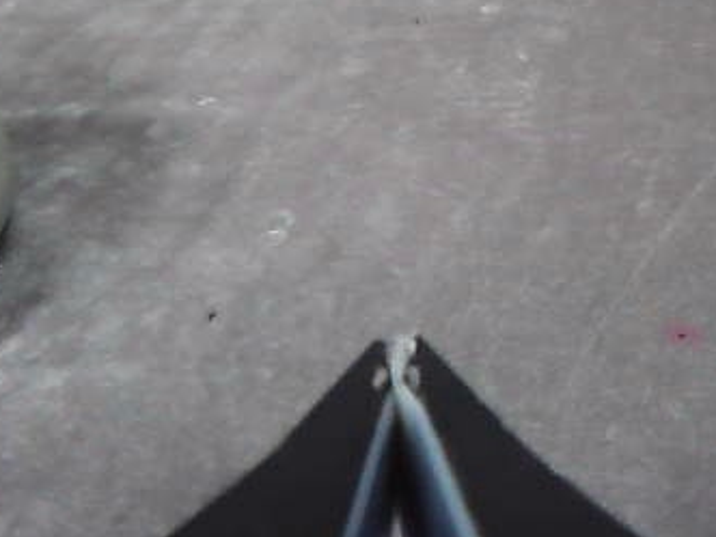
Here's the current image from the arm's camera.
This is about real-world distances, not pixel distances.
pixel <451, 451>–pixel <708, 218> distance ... 0.267 m.
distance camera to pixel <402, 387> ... 0.114 m.
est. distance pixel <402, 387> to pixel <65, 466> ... 0.217 m.
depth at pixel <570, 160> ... 0.382 m.
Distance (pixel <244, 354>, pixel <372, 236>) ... 0.070 m.
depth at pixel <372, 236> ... 0.367 m.
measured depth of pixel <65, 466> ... 0.305 m.
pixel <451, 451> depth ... 0.098 m.
